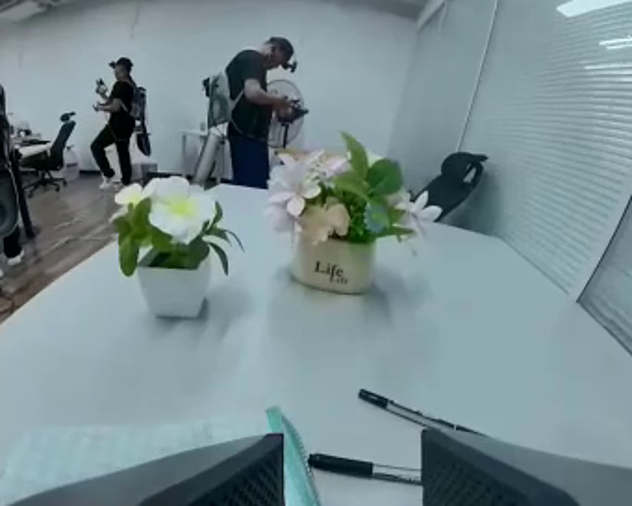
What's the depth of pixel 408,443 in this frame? Approx. 7.4 inches.
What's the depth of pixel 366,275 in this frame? Approx. 15.6 inches.
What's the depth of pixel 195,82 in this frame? Approx. 130.5 inches.
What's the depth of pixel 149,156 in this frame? Approx. 142.9 inches.
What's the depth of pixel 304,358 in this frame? Approx. 10.6 inches.
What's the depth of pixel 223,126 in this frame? Approx. 72.4 inches.
